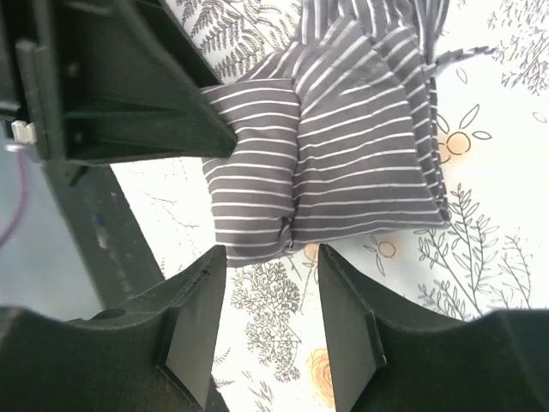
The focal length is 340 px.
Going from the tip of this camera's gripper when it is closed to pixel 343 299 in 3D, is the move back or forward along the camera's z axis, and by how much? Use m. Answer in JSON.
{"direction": "back", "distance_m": 0.056}

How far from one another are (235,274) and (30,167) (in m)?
0.332

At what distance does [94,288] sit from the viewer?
1.164ft

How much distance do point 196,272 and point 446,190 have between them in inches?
4.44

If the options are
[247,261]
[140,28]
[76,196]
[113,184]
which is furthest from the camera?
[76,196]

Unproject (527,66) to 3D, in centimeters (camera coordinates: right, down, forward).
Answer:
(9.5, -5.4, 12.6)

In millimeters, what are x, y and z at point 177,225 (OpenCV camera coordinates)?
(-75, 12, 259)

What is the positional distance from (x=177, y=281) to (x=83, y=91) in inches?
3.56

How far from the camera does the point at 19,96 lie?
0.126 metres

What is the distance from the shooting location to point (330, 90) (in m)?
0.148

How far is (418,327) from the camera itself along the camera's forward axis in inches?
2.45

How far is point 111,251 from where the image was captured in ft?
1.055

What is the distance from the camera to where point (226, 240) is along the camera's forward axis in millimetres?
168

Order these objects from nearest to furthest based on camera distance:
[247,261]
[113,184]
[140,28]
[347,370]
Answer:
[347,370]
[140,28]
[247,261]
[113,184]

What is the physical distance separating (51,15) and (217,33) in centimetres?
11.8

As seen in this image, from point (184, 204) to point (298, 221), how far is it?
0.367 feet

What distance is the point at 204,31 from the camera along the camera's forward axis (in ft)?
0.698

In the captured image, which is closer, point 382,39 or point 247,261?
point 382,39

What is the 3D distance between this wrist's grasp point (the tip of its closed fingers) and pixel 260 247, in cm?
1.6

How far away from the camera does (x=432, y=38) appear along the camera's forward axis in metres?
0.142

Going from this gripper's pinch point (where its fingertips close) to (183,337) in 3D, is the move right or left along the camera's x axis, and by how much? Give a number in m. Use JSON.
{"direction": "left", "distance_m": 0.021}

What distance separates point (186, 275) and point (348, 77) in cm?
10.4

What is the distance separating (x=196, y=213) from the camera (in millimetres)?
244

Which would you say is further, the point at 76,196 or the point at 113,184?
the point at 76,196

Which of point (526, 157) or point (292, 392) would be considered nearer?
point (526, 157)

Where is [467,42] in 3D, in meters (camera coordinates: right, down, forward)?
(0.078, -0.068, 0.135)

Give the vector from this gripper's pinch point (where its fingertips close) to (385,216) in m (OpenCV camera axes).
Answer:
(0.051, -0.016, 0.001)
